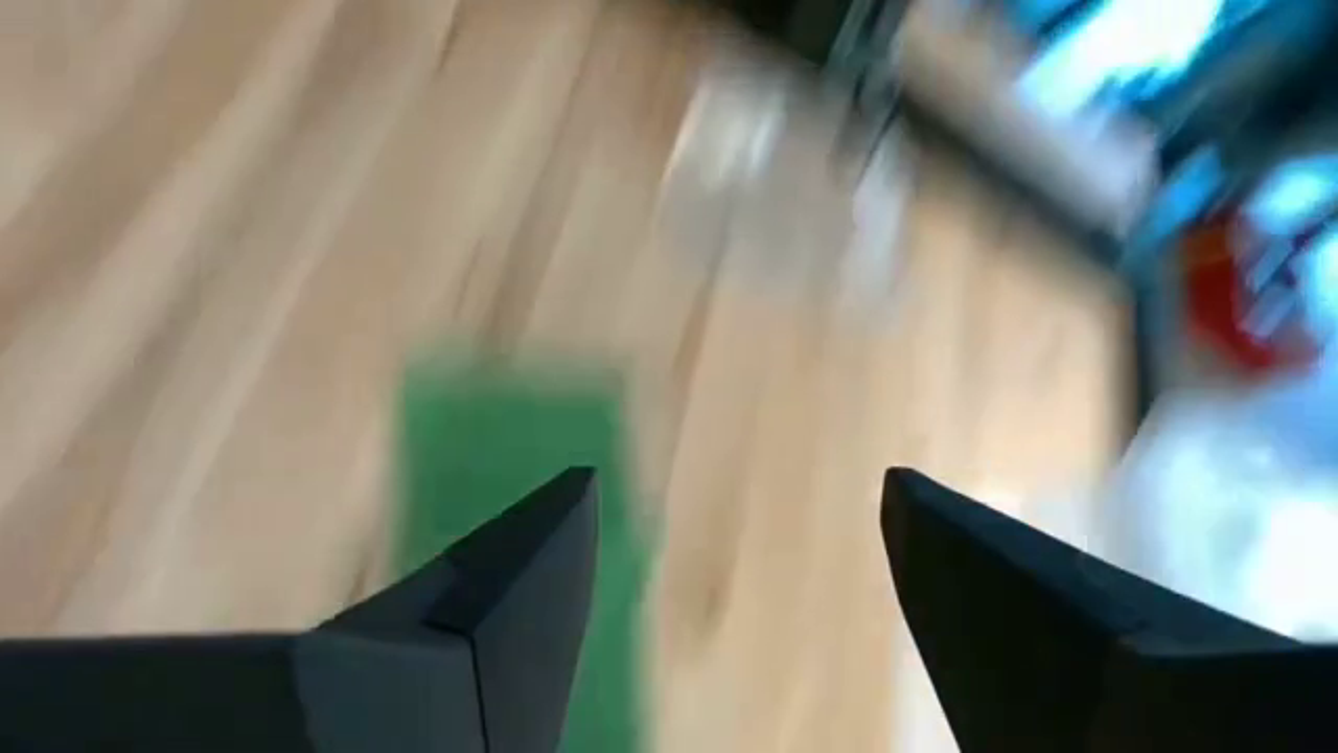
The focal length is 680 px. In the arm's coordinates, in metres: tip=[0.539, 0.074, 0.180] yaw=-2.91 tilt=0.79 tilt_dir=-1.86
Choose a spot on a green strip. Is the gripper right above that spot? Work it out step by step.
Green strip: pixel (502, 482)
Going straight down, the gripper lands at: (499, 552)
Error right in the image ~ -0.001 m
Error up in the image ~ 0.028 m
Image right, in the arm's axes = (cos(yaw), sin(yaw)) = (cos(-2.91), sin(-2.91)) = (-0.973, -0.230)
Image up, in the arm's axes = (-sin(yaw), cos(yaw)) = (0.230, -0.973)
Move = error right * image right + error up * image up = -0.001 * (-0.973, -0.230) + 0.028 * (0.230, -0.973) = (0.007, -0.027) m
New position = tip + move = (0.539, 0.074) + (0.007, -0.027) = (0.546, 0.047) m
Length of the move = sqrt(0.007**2 + (-0.027)**2) = 0.028 m
Lined up (within 0.02 m)? 0.028 >= 0.02, so no
